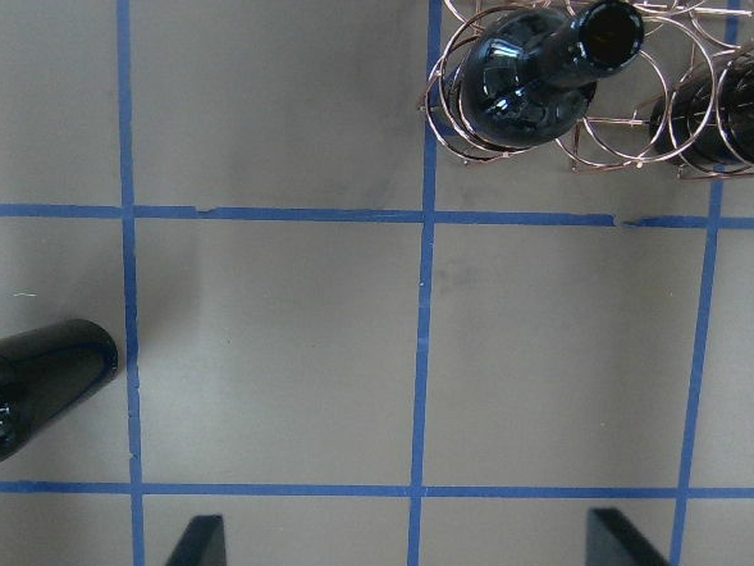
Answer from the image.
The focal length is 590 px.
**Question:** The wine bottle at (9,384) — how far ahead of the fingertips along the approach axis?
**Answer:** 18.8 centimetres

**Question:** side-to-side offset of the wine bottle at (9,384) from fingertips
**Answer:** left by 21.7 centimetres

